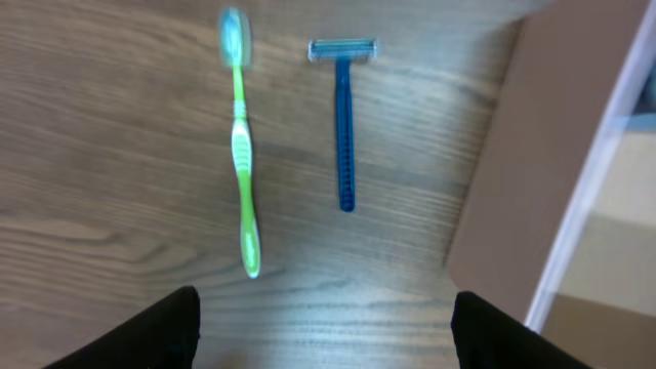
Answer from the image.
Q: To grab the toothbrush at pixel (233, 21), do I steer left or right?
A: Left
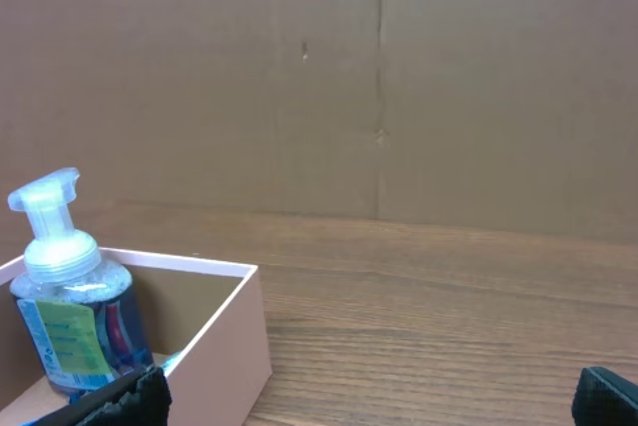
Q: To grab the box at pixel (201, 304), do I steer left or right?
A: Left
